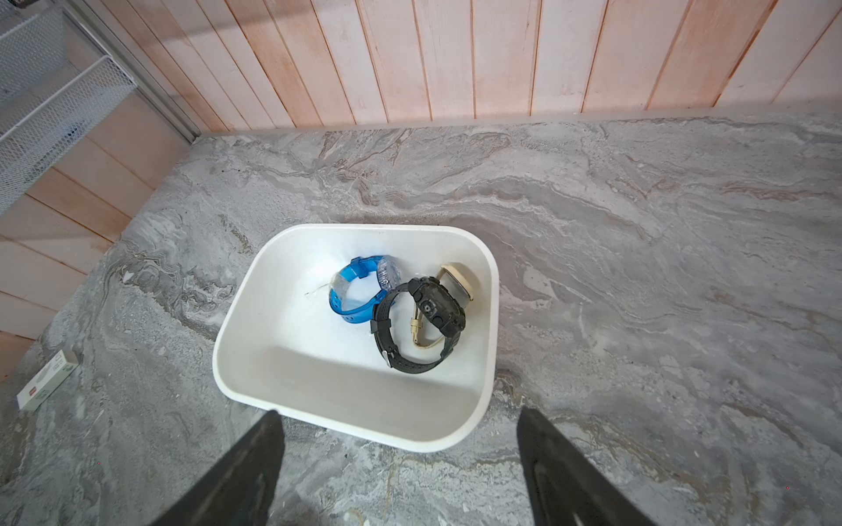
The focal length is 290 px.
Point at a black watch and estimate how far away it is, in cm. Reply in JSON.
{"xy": [437, 303], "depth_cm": 23.4}
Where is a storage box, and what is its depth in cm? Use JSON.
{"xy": [62, 364], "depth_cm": 39.2}
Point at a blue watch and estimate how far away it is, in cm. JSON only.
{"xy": [361, 267], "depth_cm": 32.2}
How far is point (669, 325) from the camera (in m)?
0.242
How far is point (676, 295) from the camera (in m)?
0.251
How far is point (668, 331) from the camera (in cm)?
24.0
